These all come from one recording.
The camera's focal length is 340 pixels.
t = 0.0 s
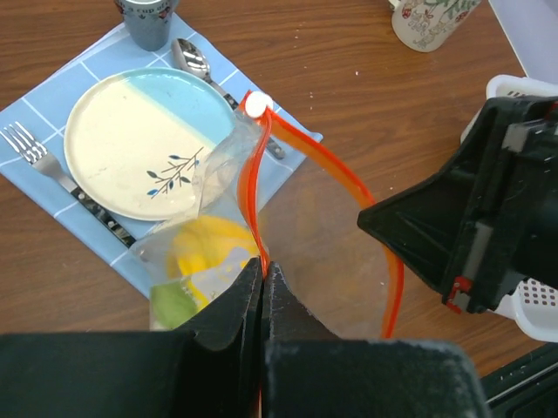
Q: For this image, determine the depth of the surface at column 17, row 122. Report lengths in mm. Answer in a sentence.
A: The range from the camera to the surface at column 17, row 122 is 393 millimeters.
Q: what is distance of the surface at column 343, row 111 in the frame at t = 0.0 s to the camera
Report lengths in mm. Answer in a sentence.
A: The picture puts the surface at column 343, row 111 in the frame at t = 0.0 s at a depth of 513 millimeters.
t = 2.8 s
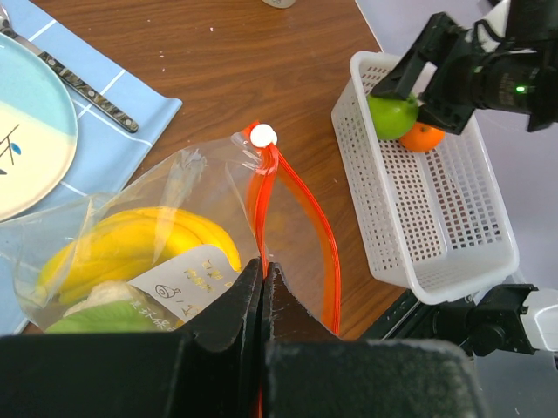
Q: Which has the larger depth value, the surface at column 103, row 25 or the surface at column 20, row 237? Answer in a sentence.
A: Looking at the surface at column 103, row 25 and the surface at column 20, row 237, the one further back is the surface at column 103, row 25.
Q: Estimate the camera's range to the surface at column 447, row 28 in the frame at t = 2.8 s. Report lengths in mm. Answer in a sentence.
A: The picture puts the surface at column 447, row 28 in the frame at t = 2.8 s at a depth of 388 millimeters.
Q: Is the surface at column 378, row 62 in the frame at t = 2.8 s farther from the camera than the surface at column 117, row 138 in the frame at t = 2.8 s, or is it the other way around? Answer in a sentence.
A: Between the surface at column 378, row 62 in the frame at t = 2.8 s and the surface at column 117, row 138 in the frame at t = 2.8 s, the greater distance from the camera belongs to the surface at column 378, row 62 in the frame at t = 2.8 s.
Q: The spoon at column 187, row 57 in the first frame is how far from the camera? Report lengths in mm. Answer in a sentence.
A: The distance from the camera to the spoon at column 187, row 57 in the first frame is 448 millimeters.
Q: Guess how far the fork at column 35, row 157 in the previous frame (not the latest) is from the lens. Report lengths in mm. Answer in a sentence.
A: The picture puts the fork at column 35, row 157 in the previous frame (not the latest) at a depth of 385 millimeters.
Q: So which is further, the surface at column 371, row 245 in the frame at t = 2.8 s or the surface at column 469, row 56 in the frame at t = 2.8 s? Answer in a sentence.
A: Depth comparison of the surface at column 371, row 245 in the frame at t = 2.8 s and the surface at column 469, row 56 in the frame at t = 2.8 s: the farther is the surface at column 371, row 245 in the frame at t = 2.8 s.
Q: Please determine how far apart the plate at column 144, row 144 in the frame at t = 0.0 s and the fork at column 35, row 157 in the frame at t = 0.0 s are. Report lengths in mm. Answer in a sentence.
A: The direct distance between the plate at column 144, row 144 in the frame at t = 0.0 s and the fork at column 35, row 157 in the frame at t = 0.0 s works out to 119 millimeters.
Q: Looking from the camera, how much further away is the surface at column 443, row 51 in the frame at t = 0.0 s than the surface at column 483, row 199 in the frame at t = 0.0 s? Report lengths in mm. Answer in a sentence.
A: Relative to the surface at column 483, row 199 in the frame at t = 0.0 s, the surface at column 443, row 51 in the frame at t = 0.0 s is further back by 447 millimeters.
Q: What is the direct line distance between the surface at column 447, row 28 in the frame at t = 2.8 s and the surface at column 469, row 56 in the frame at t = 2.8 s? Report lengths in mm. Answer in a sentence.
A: The vector from the surface at column 447, row 28 in the frame at t = 2.8 s to the surface at column 469, row 56 in the frame at t = 2.8 s has a length of 44 millimeters.
